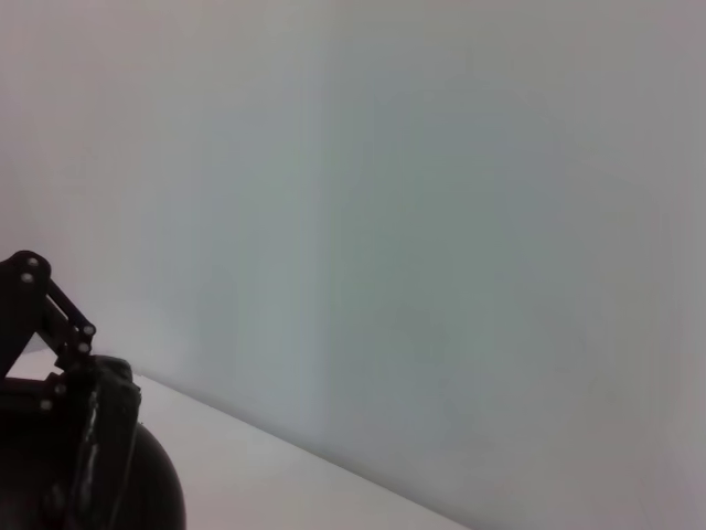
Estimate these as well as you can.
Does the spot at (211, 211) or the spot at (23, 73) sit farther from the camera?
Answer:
the spot at (23, 73)
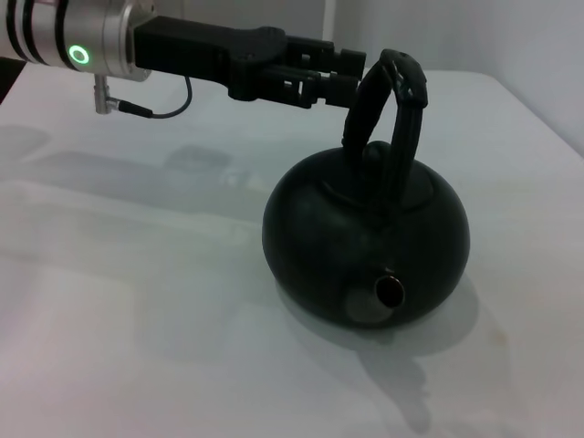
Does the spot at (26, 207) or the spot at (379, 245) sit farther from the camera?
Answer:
the spot at (26, 207)
